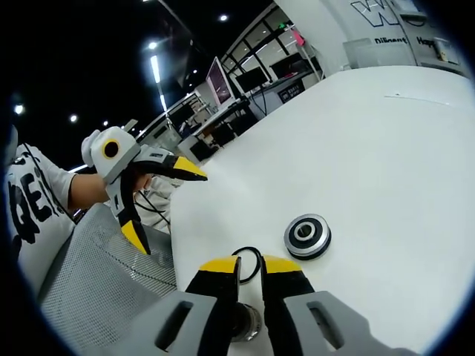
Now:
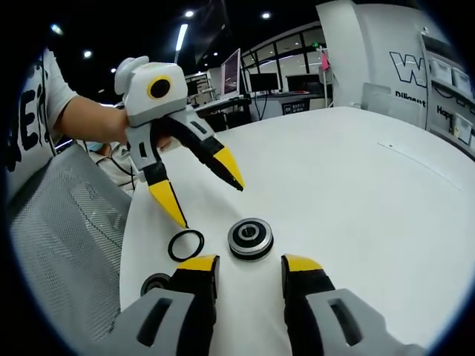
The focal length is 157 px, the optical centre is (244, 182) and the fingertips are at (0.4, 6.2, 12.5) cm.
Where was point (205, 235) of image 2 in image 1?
[260, 247]
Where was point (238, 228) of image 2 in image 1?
[293, 229]
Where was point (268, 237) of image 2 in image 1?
[325, 231]
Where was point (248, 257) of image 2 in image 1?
[311, 256]
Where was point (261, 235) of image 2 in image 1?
[318, 231]
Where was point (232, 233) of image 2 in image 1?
[288, 237]
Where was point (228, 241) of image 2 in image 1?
[286, 246]
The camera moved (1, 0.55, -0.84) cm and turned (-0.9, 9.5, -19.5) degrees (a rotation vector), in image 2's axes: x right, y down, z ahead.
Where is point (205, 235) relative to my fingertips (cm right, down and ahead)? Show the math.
In image 1: (260, 247)
Lens distortion: small
With the camera's turn undone = (260, 247) rotated by (0.9, -9.5, 19.5) degrees = (212, 242)
Shift in x = 212 − 205 = 7 px, too small to triangulate
Depth ≈ 17.0 cm
Right of the camera ≈ -4.5 cm
Down from the camera ≈ 6.1 cm
From the fingertips = (right, down, depth) − fingertips = (-4.5, 6.1, 17.0) − (0.4, 6.2, 12.5) = (-4.9, -0.1, 4.5) cm
If I closed now, would that point be between the fingertips? no
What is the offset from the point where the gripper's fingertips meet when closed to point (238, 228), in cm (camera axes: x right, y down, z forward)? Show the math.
In image 1: (293, 229)
Lens distortion: small
With the camera's turn undone = (293, 229) rotated by (0.9, -9.5, 19.5) degrees = (249, 234)
Shift in x = 249 − 238 = 11 px
Pixels from centre = 249 − 244 = 5 px
Depth = (focal length × move right − pixels from centre × move ahead) ÷ shift = (157 × 1 − 5 × (-0.84)) ÷ 11 = (157 − (-4.2)) ÷ 11 = 161.2 ÷ 11 = 14.7 cm
Right of the camera = (x − centre x) × depth ÷ focal length = (238 − 244) × 14.7 ÷ 157 = -0.6 cm
Down from the camera = (y − centre y) × depth ÷ focal length = (228 − 182) × 14.7 ÷ 157 = 4.3 cm
From the fingertips = (right, down, depth) − fingertips = (-0.6, 4.3, 14.7) − (0.4, 6.2, 12.5) = (-1.0, -1.9, 2.2) cm
If I closed now, would that point be between the fingertips? no
